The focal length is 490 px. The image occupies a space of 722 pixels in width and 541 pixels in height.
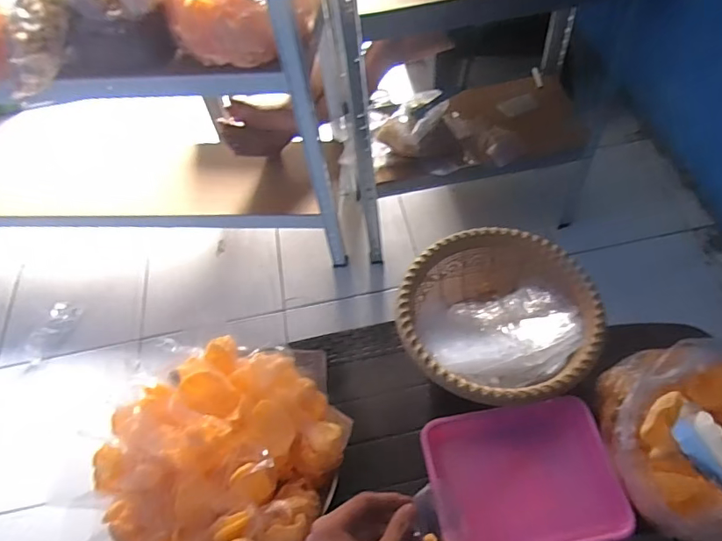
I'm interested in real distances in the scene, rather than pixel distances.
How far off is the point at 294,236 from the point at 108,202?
0.990 meters

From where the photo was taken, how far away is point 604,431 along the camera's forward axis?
2.006 feet

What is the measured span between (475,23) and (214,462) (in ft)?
4.509

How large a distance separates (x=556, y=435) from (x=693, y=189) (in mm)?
1393

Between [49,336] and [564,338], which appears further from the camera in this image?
[49,336]

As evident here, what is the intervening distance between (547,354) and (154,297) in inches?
48.14

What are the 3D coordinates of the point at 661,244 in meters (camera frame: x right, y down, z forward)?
(0.839, -0.070, 1.353)

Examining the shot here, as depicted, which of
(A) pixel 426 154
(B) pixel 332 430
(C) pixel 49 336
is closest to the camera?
(B) pixel 332 430

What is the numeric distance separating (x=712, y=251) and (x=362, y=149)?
110.2cm

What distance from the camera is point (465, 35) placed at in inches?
58.99

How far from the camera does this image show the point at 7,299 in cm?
159.5

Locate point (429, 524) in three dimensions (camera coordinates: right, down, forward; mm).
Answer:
(86, 320, 592)

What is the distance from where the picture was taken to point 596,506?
0.597 metres

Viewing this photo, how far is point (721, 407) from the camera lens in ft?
1.999

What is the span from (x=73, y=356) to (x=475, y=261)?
48.27 inches

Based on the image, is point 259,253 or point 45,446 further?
point 259,253

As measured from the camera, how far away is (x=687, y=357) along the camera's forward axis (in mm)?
565

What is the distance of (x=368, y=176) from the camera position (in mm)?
1253

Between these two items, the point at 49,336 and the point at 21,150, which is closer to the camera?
the point at 49,336

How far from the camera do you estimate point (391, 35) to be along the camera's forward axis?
149.6 cm

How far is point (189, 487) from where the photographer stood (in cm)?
55.6

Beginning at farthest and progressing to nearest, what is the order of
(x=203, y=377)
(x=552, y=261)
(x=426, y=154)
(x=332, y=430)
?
(x=426, y=154) > (x=552, y=261) > (x=203, y=377) > (x=332, y=430)

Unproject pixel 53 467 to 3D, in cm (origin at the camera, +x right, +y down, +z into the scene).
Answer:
(-80.1, 52.0, 129.0)
